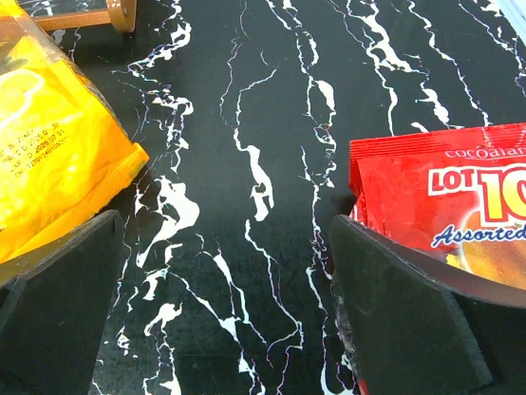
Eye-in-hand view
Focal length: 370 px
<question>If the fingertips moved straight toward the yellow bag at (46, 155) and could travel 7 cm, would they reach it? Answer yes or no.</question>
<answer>no</answer>
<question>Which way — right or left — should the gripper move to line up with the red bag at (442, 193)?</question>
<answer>right</answer>
